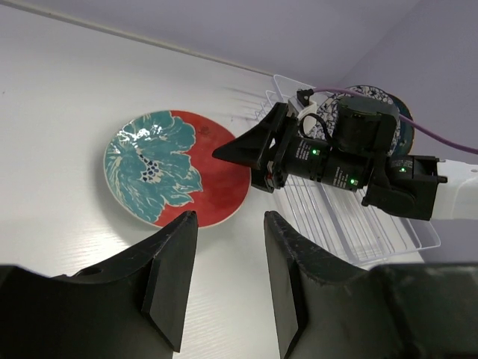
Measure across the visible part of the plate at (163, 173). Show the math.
Actual span ≈ 21.1 cm
Opposite edges: (104, 169), (248, 169)
Span in the image = 248 − 104 = 144 px
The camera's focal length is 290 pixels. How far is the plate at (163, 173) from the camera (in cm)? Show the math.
Depth = focal length × actual span / span in the image = 290 × 21.1 / 144 = 42.5 cm
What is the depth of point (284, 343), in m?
0.086
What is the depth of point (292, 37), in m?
0.774
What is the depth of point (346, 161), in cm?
36.3
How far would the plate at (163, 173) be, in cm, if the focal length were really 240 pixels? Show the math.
Depth = focal length × actual span / span in the image = 240 × 21.1 / 144 = 35.2 cm
